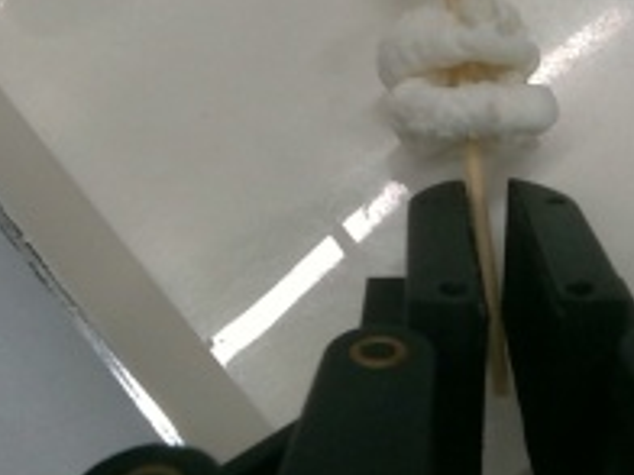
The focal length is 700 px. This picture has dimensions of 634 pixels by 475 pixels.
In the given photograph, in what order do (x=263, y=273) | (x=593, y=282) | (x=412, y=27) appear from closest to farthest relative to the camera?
(x=593, y=282) < (x=412, y=27) < (x=263, y=273)

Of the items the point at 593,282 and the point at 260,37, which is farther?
the point at 260,37

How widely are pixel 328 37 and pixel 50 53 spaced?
4.9 cm

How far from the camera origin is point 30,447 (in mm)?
116

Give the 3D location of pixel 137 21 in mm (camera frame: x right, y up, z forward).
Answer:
(-31, 39, 128)

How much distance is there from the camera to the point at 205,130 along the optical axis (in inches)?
4.81

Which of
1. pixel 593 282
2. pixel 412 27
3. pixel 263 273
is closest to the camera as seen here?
pixel 593 282

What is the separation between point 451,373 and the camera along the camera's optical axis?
0.245 ft

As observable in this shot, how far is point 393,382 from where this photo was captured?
0.213 ft

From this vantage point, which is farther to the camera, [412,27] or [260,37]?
[260,37]

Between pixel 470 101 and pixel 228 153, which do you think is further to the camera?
pixel 228 153

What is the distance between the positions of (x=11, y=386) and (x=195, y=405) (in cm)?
3.4

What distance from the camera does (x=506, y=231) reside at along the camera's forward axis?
0.091 m

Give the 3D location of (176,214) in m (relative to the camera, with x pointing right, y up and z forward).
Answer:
(-0.022, 0.004, 0.120)

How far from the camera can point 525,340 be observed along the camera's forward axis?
3.19 inches

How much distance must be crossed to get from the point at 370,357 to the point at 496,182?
45 mm

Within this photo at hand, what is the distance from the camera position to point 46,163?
12.1cm

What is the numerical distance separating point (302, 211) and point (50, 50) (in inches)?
2.11

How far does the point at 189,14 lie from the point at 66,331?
58mm

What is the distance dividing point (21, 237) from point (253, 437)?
43 millimetres

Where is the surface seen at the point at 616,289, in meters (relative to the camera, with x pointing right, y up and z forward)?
(0.032, -0.006, 0.072)

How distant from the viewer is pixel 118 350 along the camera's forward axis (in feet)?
0.324

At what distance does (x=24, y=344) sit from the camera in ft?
0.392
